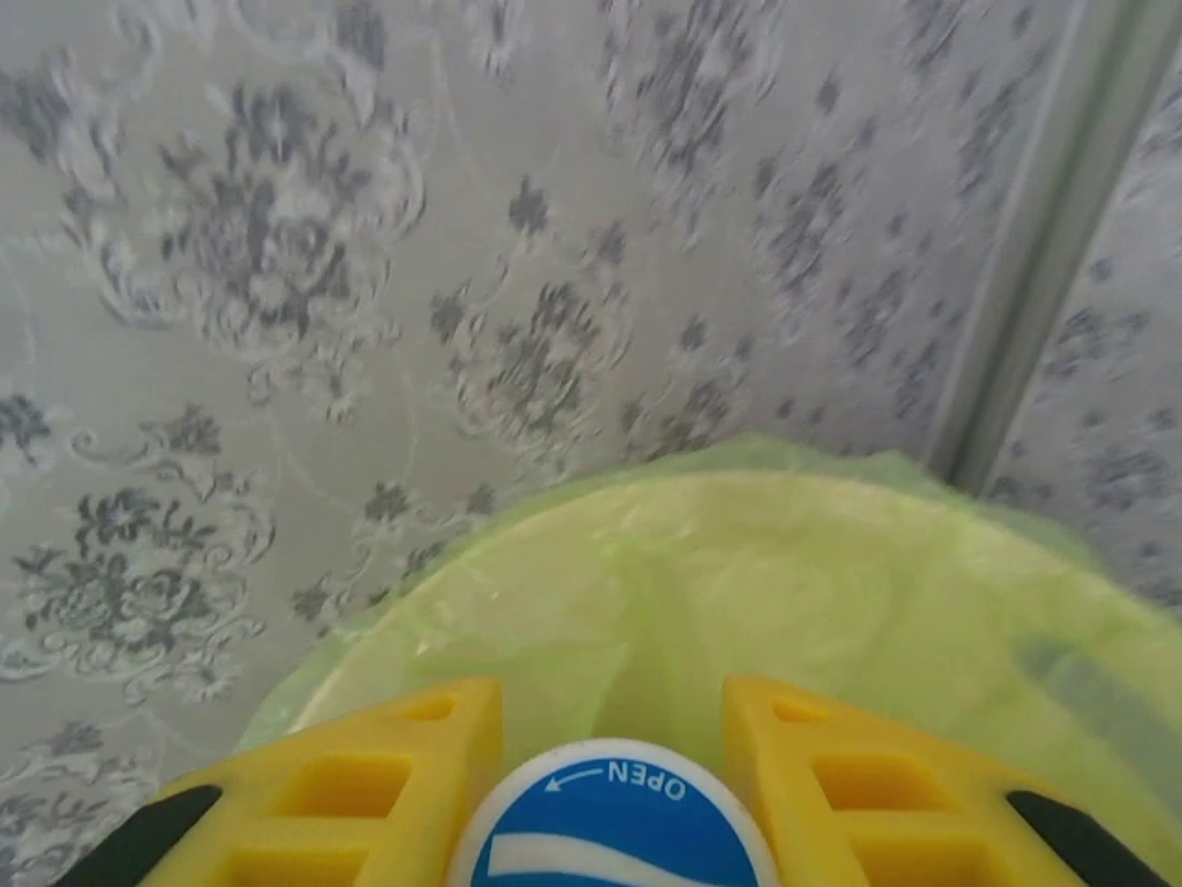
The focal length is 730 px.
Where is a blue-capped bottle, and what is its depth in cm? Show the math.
Position in the image: (614, 841)
Opposite edges: (475, 813), (747, 813)
Apparent span = 747 - 475 = 272 px
True span ≈ 2.6 cm
Depth = focal length × true span / apparent span = 730 × 2.6 / 272 = 7.0 cm
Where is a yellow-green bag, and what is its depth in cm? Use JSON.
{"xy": [830, 594], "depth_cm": 24.5}
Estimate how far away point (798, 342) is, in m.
0.29
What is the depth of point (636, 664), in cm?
24.8
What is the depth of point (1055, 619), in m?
0.21
